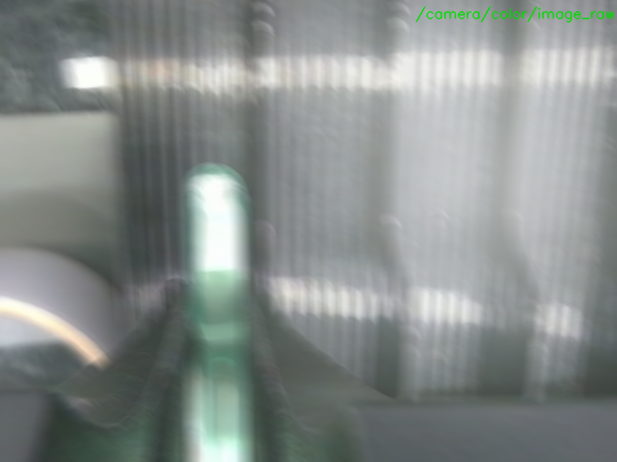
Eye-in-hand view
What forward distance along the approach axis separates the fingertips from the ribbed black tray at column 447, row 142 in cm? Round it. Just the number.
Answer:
6
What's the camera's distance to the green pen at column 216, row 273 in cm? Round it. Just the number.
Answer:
13
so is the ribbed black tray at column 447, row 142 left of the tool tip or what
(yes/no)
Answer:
No
